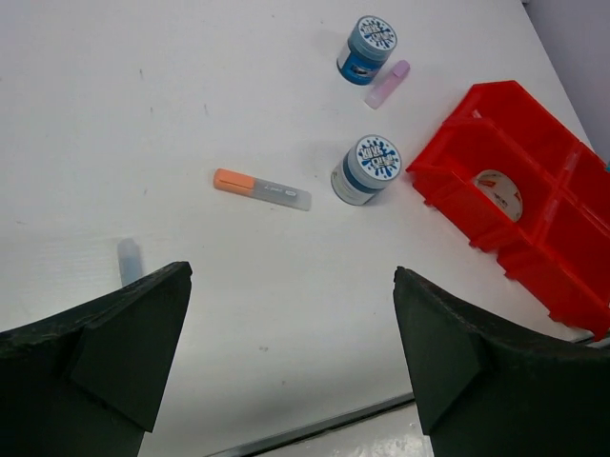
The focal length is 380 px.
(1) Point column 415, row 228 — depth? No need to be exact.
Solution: Approximately 20 inches.
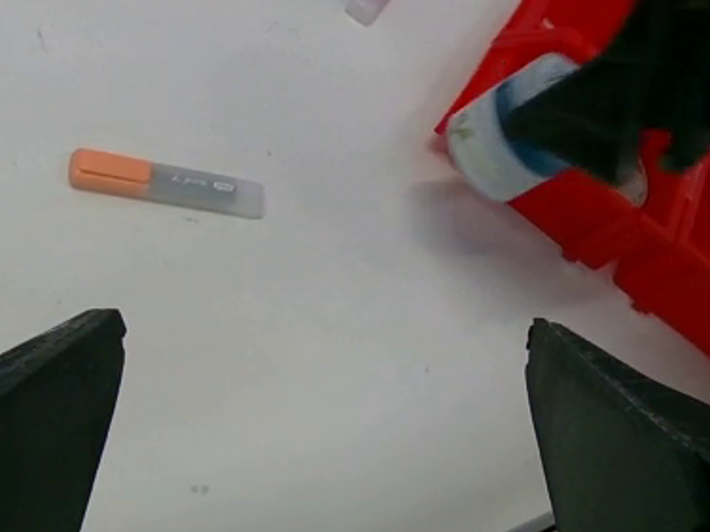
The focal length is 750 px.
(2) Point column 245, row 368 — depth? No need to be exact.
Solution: Approximately 17 inches.
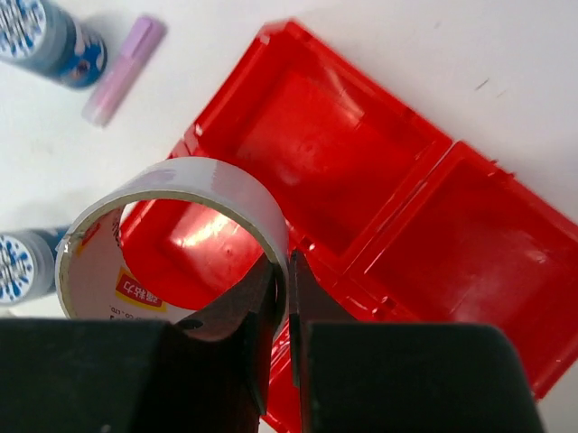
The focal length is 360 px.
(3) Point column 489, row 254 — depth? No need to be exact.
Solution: Approximately 12 inches.
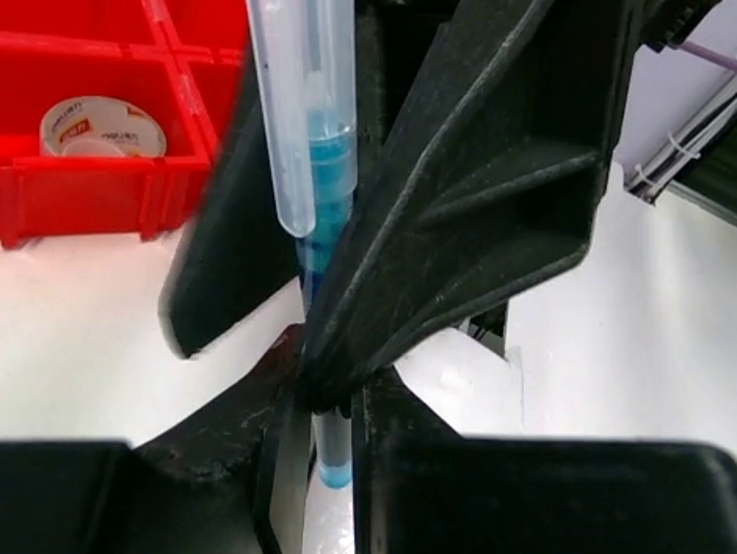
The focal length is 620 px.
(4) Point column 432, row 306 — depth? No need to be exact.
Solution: Approximately 5 inches.
